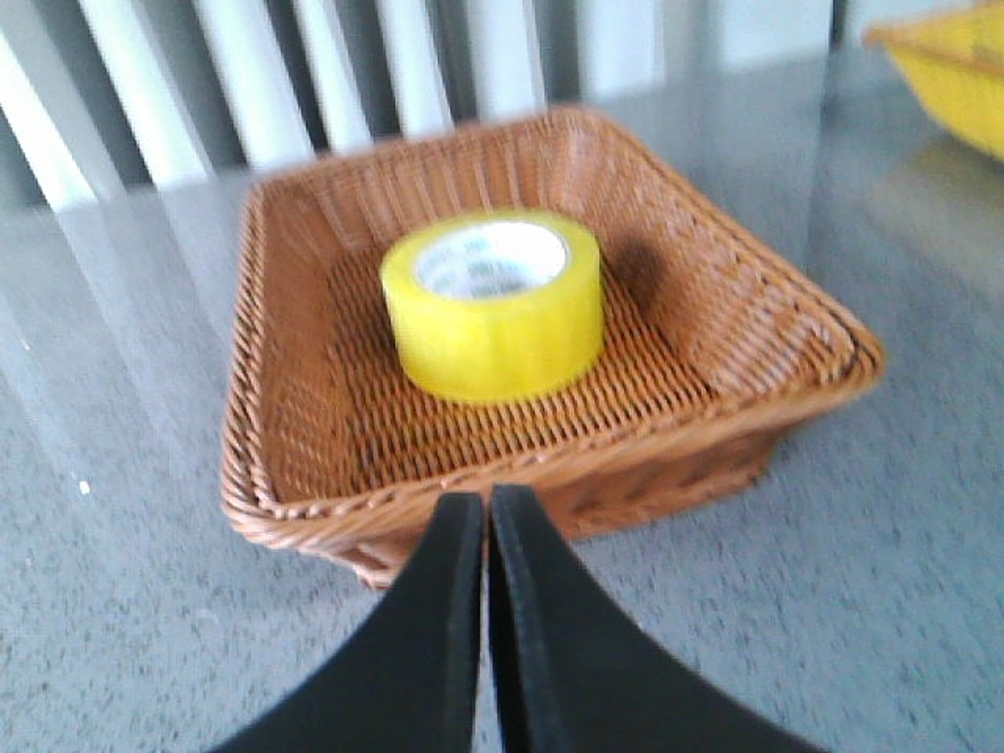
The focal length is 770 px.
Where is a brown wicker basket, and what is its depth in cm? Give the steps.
Position in the image: (727, 352)
Edge pixels: (229, 402), (789, 266)
Apparent size = √((789 − 229)² + (402 − 266)²) = 576 px
Actual size ≈ 23.8 cm
Distance from the camera = focal length × actual size ÷ apparent size = 770 × 23.8 ÷ 576 = 31.8 cm
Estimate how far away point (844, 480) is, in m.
0.315
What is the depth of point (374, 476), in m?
0.335
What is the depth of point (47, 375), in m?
0.465
